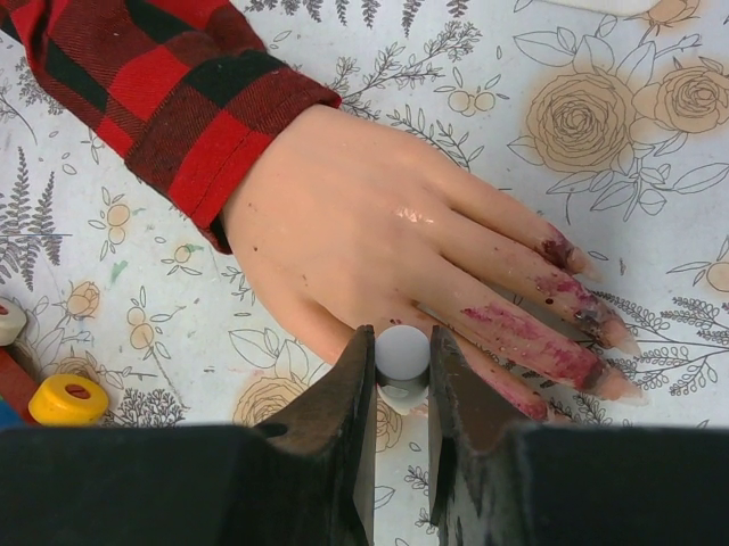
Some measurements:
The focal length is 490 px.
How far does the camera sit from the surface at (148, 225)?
24.2 cm.
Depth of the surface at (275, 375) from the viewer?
21.1 cm.
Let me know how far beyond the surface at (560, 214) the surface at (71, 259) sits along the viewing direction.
7.1 cm.
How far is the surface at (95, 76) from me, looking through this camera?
19.3 cm.
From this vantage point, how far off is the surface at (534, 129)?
19.0 cm.
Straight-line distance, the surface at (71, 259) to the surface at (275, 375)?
12.5 cm.
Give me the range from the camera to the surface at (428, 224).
16.2 cm.
